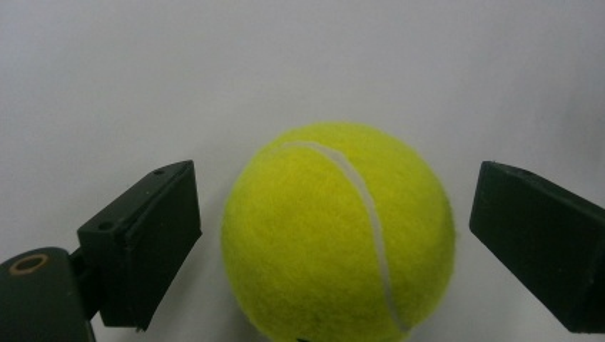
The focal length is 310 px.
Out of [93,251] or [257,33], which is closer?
[93,251]

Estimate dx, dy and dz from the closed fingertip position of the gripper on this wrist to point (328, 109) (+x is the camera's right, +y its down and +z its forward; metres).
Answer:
(0.003, -0.032, 0.037)

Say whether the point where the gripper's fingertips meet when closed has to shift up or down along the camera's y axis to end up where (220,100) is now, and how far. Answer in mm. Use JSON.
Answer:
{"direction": "up", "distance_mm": 34}

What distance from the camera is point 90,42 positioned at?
13.5cm

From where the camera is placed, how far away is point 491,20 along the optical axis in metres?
0.191

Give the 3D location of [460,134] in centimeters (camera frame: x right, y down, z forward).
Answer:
(8.2, -1.9, 16.0)

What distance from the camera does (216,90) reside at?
0.459 ft

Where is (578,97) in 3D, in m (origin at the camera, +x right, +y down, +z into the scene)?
(0.166, -0.045, 0.185)

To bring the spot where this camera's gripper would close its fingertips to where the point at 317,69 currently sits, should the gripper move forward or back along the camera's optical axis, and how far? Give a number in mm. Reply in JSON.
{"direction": "forward", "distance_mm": 43}

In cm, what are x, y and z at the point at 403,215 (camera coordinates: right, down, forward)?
(2.2, 1.0, 6.8)

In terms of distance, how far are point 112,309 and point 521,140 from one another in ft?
0.639

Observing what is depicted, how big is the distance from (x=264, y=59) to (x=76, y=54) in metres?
0.081

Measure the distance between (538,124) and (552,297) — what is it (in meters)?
0.136

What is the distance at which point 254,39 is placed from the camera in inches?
6.00

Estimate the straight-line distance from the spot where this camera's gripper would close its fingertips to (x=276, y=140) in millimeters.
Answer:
38

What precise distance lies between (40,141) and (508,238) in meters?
0.165

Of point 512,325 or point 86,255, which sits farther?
point 512,325

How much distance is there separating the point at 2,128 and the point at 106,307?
0.101 m

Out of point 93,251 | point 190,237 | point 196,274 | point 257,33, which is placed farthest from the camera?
point 257,33

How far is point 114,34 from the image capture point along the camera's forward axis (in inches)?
5.44

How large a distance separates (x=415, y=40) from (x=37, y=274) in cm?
18.7

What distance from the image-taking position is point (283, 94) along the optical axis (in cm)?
14.6

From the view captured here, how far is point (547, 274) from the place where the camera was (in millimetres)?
74

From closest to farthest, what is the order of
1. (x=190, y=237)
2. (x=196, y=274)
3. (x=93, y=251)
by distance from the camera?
(x=93, y=251)
(x=190, y=237)
(x=196, y=274)

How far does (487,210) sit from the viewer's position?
0.305ft

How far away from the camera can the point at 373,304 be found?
0.217 feet

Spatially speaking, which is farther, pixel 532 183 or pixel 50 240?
pixel 50 240
